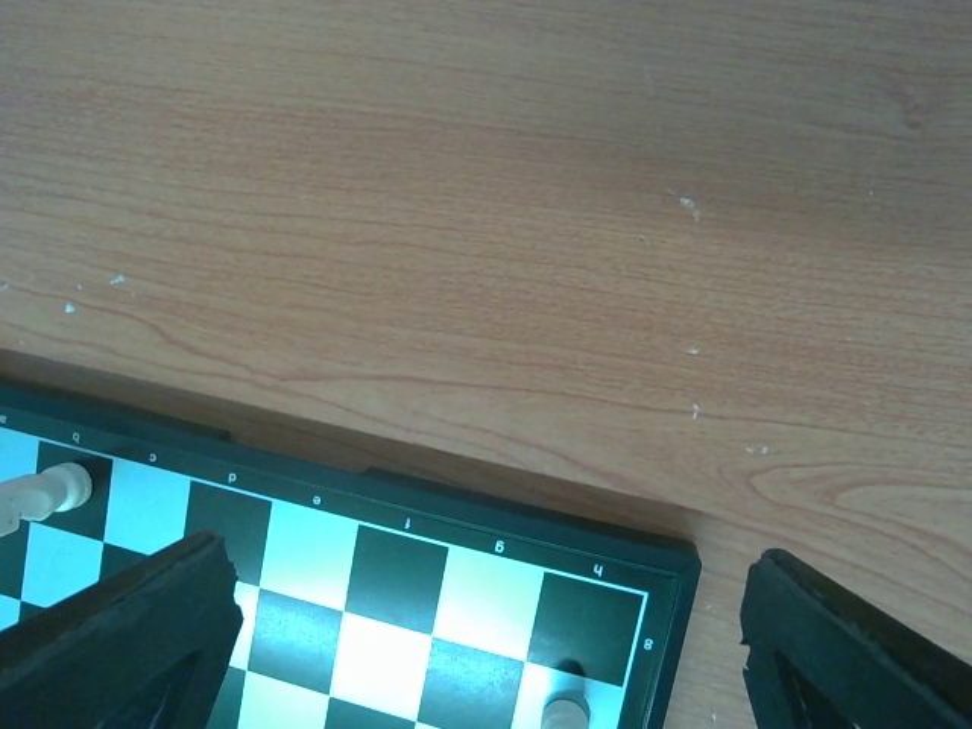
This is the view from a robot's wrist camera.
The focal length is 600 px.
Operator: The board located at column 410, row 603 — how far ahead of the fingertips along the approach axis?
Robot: 7 centimetres
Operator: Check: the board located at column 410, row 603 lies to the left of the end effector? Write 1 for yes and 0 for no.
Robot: 1
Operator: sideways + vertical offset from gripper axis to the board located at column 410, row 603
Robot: 3 centimetres left / 9 centimetres down
